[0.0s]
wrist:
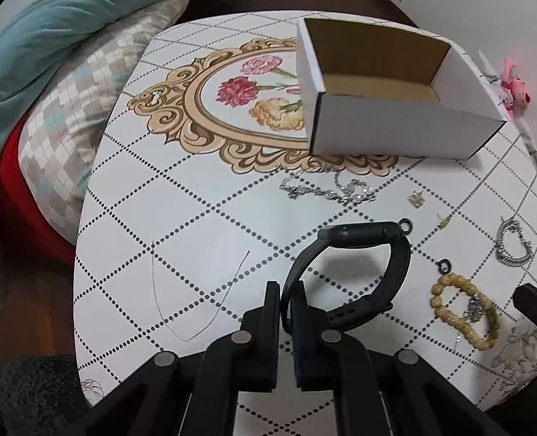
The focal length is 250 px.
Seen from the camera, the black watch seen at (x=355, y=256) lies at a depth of 17.2cm.
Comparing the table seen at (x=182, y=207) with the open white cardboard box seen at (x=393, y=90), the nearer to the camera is the table.
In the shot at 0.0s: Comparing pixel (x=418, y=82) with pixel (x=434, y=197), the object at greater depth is pixel (x=418, y=82).
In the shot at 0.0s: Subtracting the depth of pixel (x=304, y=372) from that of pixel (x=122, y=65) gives 21.1cm.
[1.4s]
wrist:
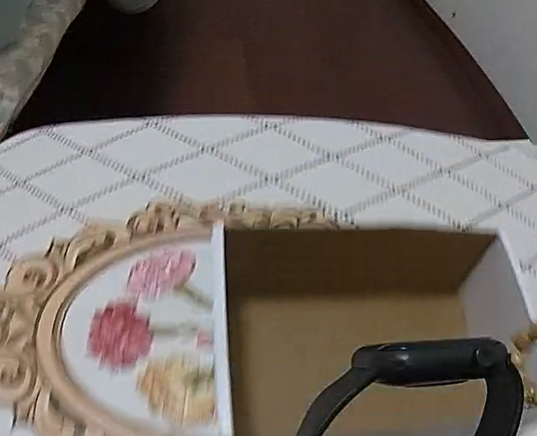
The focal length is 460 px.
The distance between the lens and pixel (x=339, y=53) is 142.4cm.
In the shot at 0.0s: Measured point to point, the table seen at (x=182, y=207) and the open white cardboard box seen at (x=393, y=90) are 24.9cm apart.
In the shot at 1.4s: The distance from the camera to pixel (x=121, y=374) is 25.8cm.
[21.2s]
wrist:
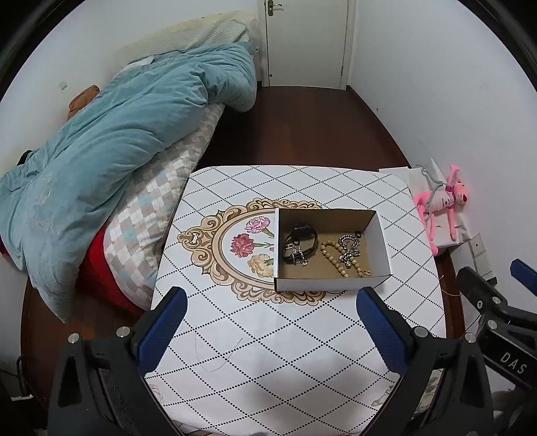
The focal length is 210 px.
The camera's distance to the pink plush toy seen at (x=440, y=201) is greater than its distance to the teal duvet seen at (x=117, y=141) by 31.2cm.
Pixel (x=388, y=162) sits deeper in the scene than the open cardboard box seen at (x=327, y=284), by 88.5cm.
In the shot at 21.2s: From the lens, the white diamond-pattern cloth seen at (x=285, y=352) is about 27.6cm away.
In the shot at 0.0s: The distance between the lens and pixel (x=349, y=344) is 7.6cm.
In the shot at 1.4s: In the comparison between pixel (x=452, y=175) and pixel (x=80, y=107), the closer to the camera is pixel (x=452, y=175).
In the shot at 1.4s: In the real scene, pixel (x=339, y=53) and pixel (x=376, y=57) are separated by 12.2cm, point to point.
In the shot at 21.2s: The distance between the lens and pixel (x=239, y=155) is 119.8cm.
